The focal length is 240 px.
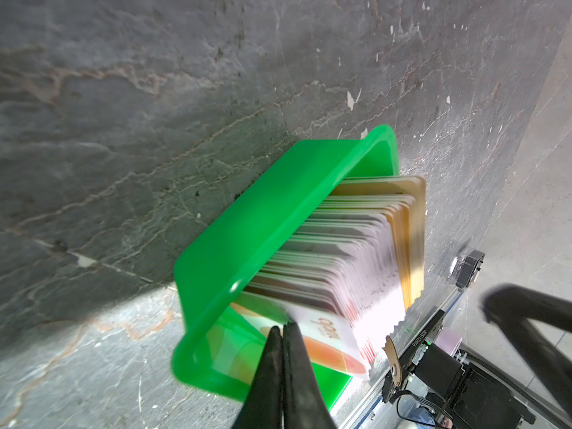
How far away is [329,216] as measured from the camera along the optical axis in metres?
0.09

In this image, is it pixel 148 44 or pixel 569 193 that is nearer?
pixel 148 44

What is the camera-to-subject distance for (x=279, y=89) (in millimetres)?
95

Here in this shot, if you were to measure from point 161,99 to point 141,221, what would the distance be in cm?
3.8

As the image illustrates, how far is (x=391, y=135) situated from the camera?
0.08 m

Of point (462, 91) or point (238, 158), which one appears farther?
point (462, 91)

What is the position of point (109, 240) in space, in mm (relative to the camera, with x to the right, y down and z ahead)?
(-57, 8, 77)

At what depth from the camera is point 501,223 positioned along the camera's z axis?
0.55 m

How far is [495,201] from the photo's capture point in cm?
48.2

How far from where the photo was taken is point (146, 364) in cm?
10.3

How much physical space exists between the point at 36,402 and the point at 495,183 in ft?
1.90

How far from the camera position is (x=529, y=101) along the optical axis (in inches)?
15.08

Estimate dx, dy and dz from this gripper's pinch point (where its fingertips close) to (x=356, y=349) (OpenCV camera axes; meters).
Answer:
(0.031, 0.006, 0.006)

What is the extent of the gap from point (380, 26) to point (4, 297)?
0.571 ft

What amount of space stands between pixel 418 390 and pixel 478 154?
15.81 inches

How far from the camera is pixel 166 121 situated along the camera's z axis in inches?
2.94

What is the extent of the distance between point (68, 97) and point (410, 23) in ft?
0.53

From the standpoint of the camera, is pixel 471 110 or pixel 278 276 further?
pixel 471 110

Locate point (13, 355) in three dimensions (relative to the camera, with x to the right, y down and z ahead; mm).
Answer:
(-81, 39, 73)

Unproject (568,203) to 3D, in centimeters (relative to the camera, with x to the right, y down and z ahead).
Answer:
(54.0, -2.0, 46.2)

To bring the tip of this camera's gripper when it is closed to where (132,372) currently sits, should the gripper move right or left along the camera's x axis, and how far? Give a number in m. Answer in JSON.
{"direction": "left", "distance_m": 0.061}

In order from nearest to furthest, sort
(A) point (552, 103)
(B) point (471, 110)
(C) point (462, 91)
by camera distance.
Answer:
1. (C) point (462, 91)
2. (B) point (471, 110)
3. (A) point (552, 103)

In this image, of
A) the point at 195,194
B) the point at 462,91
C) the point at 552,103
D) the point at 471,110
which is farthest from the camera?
the point at 552,103

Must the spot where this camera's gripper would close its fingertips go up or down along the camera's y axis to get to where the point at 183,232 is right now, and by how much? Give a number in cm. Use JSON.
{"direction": "up", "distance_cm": 4.0}

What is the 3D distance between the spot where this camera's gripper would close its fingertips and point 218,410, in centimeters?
8.8

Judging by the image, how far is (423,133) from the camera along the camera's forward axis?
7.32 inches

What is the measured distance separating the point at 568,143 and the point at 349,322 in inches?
24.59
